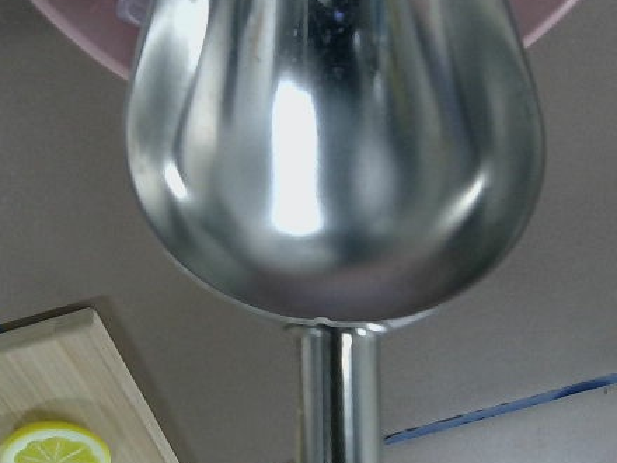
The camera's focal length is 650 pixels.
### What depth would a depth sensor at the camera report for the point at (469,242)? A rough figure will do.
Around 4 inches

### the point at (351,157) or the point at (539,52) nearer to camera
The point at (351,157)

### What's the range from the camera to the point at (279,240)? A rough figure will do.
Around 4 inches

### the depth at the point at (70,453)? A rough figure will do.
Around 14 inches

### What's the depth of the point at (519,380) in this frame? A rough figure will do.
Around 18 inches

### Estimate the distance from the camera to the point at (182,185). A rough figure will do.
Around 4 inches

